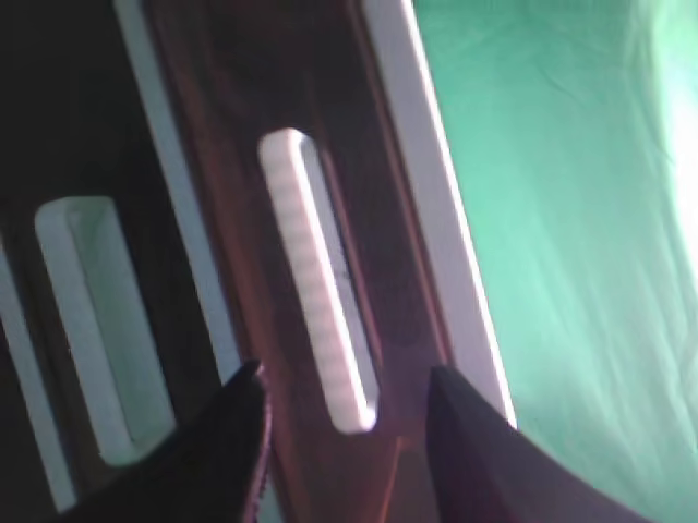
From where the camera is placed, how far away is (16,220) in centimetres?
23.0

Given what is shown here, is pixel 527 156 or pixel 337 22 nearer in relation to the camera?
pixel 337 22

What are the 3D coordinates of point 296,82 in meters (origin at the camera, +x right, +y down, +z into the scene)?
(-0.020, -0.058, 0.195)

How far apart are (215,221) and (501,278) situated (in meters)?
0.264

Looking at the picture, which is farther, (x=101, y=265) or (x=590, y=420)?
(x=590, y=420)

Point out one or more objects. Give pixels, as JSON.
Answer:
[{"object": "white drawer handle", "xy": [320, 278]}]

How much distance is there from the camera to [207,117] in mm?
204

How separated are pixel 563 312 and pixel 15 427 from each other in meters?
0.350

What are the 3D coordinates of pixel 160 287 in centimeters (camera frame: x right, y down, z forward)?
(-7.9, 1.9, 22.2)

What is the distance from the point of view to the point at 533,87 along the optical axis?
0.388m

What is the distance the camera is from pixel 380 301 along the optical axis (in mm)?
197

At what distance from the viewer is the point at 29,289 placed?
0.234m

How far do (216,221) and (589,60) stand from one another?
0.988 ft

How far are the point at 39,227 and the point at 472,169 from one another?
0.292 m

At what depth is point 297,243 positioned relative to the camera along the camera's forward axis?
186 millimetres

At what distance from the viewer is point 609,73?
1.226 feet

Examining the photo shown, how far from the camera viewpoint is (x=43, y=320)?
0.233 metres

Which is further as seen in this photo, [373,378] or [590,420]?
[590,420]
